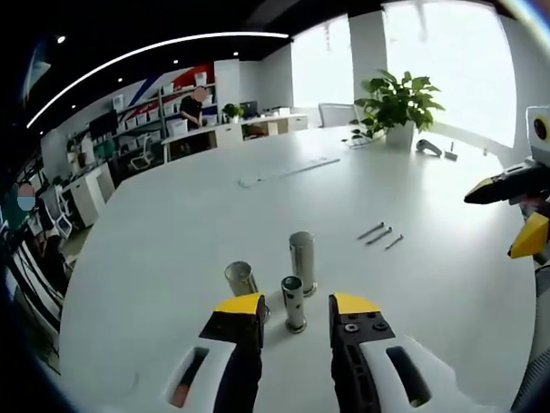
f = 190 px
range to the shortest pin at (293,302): 11.5 cm
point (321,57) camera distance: 279.8 cm
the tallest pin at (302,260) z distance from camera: 14.7 cm
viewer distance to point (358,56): 205.9 cm
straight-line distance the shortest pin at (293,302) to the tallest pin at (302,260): 4.0 cm
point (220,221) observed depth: 30.6 cm
